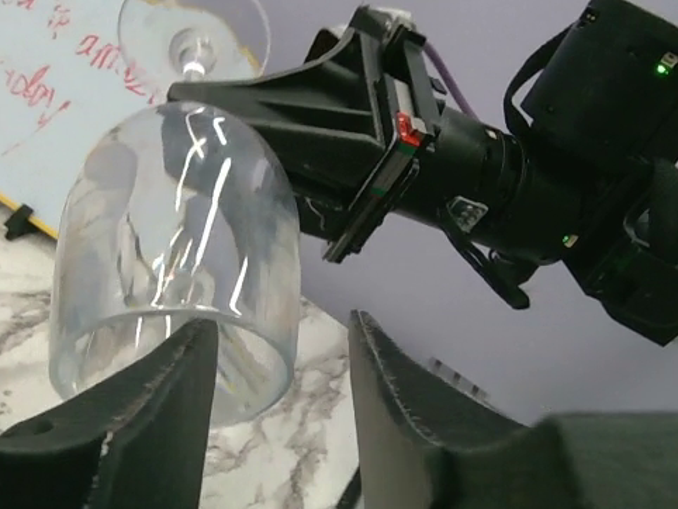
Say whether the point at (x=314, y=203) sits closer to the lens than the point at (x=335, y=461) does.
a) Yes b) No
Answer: a
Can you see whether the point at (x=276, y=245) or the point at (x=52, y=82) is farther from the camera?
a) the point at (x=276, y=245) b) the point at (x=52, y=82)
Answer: b
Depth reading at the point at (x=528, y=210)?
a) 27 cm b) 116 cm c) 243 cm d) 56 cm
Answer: a
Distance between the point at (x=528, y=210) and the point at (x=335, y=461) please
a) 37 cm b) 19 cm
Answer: a
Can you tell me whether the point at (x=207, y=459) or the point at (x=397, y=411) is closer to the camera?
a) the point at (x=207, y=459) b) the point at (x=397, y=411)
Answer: b
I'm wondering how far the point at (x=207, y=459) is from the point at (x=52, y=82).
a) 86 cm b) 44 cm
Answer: b
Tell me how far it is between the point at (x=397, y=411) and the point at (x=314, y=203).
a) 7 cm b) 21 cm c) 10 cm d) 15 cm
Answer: d
